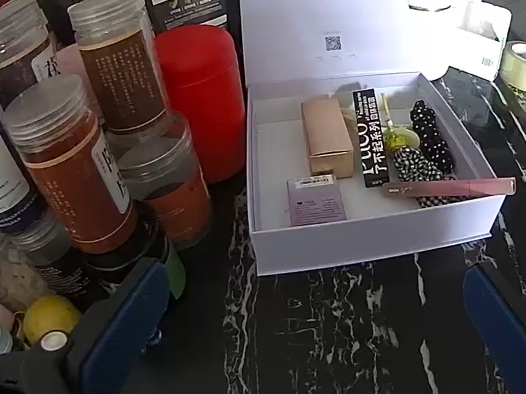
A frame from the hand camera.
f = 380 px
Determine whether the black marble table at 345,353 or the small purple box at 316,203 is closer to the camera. black marble table
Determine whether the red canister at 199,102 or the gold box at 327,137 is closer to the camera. red canister
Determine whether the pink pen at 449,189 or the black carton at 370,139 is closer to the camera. pink pen
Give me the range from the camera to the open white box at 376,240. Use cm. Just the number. 30.5
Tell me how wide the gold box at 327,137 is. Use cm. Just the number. 4.6
